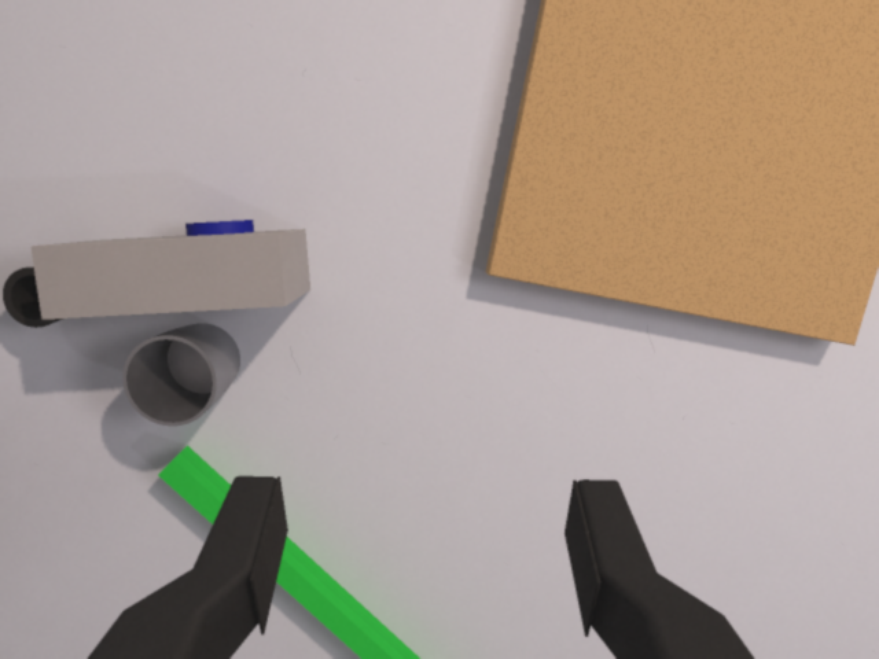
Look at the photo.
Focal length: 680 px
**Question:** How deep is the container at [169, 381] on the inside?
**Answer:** 1.9 inches

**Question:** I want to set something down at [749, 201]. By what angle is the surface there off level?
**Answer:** 0 deg

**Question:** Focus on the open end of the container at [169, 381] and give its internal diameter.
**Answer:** 1.7 inches

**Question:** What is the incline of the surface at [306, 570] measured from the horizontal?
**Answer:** 89 deg

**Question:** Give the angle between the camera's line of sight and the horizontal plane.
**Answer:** 80 deg

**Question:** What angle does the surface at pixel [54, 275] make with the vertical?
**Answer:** 90 deg

